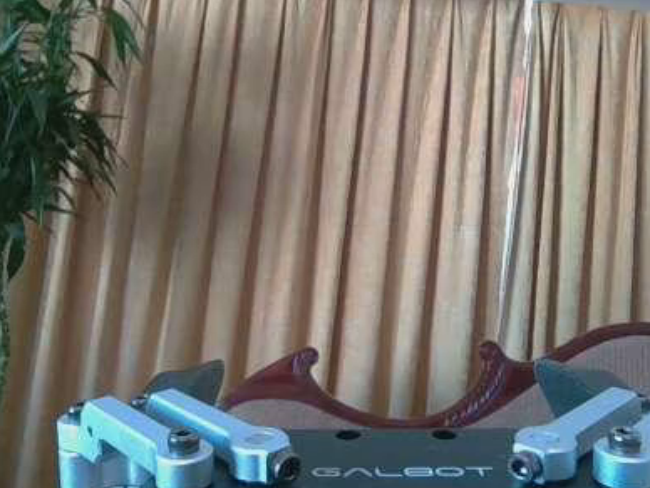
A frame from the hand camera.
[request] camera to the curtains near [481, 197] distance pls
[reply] I'd estimate 2.578 meters.
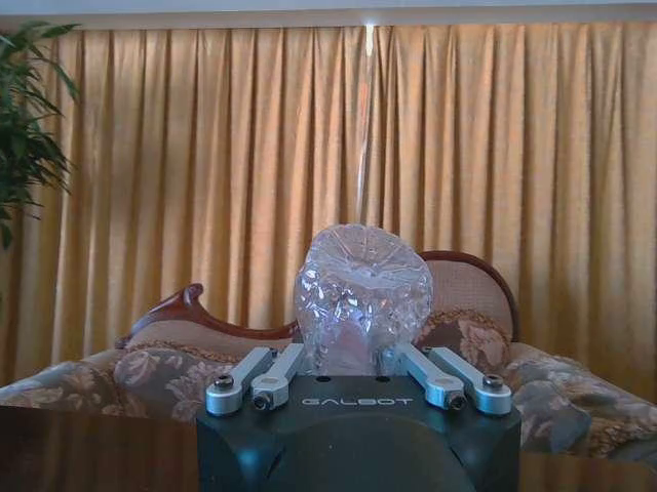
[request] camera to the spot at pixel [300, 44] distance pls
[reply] I'd estimate 2.286 meters.
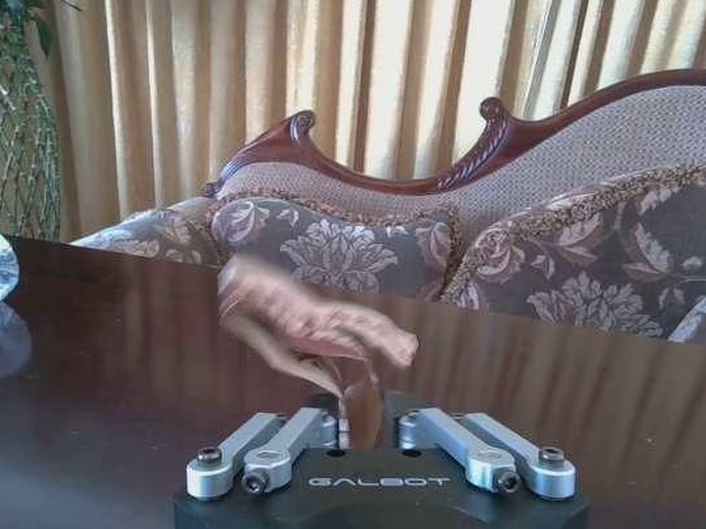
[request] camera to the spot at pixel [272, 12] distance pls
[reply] I'd estimate 2.050 meters.
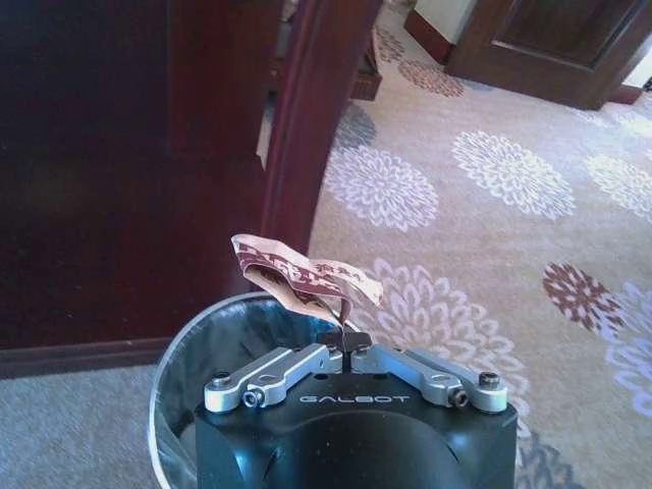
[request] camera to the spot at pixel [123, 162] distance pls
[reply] I'd estimate 0.764 meters.
